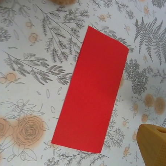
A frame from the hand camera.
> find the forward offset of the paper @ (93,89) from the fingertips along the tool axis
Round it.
14 cm.
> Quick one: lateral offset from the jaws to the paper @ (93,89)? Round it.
Right by 5 cm.
